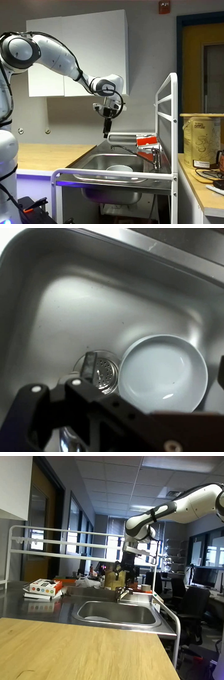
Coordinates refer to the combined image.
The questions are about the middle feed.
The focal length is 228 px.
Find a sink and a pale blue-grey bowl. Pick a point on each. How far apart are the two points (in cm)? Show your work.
Sink: at (167, 254), depth ≈ 33.3 cm
Pale blue-grey bowl: at (162, 374), depth ≈ 50.8 cm
Offset across the image ≈ 20.5 cm
Depth offset = 50.8 − 33.3 = 17.5 cm
Straight-line distance = √(offset across the image² + depth offset²) = √(20.5² + 17.5²) = 27.0 cm
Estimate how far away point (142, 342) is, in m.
0.463
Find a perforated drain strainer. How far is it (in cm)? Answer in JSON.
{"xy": [105, 372], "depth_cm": 49.0}
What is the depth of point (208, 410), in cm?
45.1
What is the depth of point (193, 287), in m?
0.410
